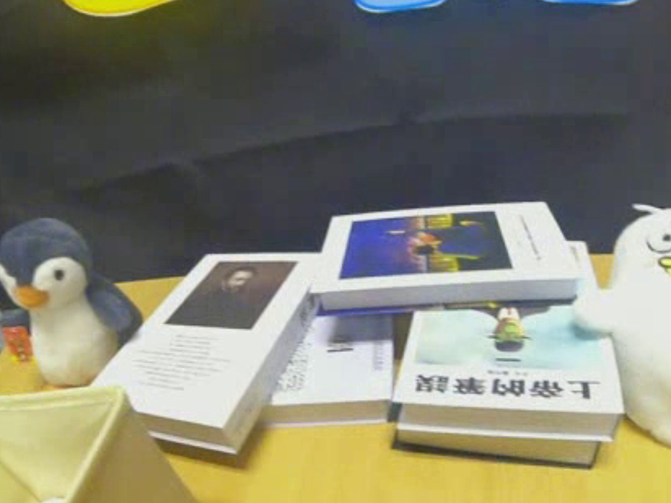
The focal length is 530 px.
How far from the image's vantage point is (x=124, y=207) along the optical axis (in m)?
0.85

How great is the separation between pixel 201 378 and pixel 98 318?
15.8 cm

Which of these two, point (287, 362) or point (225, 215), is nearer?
point (287, 362)

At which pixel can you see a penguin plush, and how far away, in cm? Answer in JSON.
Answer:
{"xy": [61, 298], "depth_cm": 47.7}

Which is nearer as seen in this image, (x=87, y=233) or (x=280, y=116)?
(x=280, y=116)

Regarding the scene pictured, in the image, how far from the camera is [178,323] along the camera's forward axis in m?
0.53

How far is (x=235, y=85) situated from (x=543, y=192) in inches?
18.18

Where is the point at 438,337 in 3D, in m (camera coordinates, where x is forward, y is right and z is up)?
(0.429, 0.086, -0.079)

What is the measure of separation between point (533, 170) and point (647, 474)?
506 millimetres

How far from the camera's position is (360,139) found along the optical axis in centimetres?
74.0

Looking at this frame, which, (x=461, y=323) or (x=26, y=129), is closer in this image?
(x=461, y=323)

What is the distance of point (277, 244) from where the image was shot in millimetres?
846

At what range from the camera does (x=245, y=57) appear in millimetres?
697

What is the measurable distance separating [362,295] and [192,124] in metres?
0.45

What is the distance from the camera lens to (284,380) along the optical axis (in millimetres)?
475

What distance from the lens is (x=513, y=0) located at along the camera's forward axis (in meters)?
0.59

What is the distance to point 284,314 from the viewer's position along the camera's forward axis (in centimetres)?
51.4

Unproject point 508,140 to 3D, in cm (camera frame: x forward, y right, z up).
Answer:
(70.3, 23.6, 18.4)
